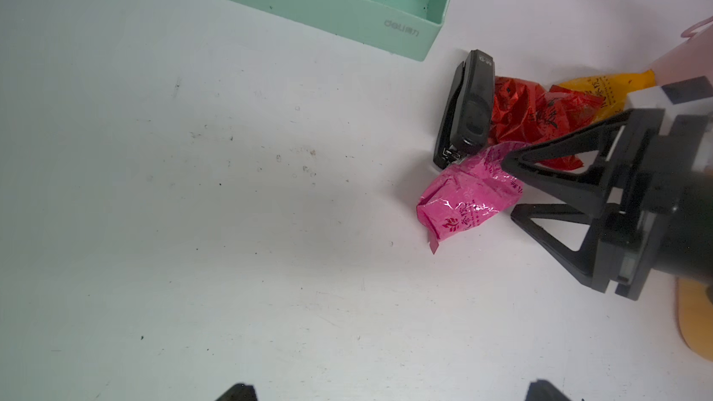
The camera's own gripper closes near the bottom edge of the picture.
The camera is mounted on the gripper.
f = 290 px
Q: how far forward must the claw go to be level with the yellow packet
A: about 25.7 cm
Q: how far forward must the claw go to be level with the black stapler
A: about 19.3 cm
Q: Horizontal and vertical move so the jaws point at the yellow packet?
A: right by 21.7 cm, then up by 8.2 cm
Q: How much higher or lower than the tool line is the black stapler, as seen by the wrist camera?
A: up by 6.3 cm
